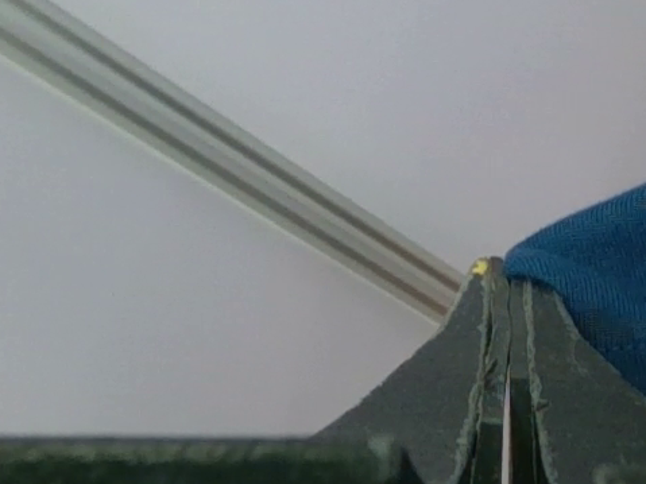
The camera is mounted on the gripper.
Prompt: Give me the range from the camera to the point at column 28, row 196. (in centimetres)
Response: Around 57.4 centimetres.

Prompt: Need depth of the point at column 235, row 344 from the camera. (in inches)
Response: Around 24.9 inches.

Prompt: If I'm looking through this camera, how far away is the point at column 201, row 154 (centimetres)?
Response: Around 59.9 centimetres.

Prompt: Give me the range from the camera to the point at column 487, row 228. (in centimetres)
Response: Around 64.0 centimetres.

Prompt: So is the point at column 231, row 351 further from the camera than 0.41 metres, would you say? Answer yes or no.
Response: Yes.

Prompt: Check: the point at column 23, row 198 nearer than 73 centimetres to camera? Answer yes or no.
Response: Yes.

